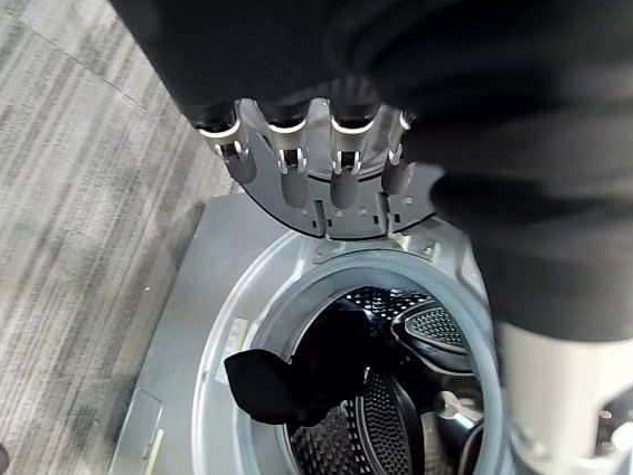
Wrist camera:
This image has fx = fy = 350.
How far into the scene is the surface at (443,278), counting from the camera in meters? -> 0.36
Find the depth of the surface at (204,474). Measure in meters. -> 0.44
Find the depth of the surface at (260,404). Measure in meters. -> 0.43
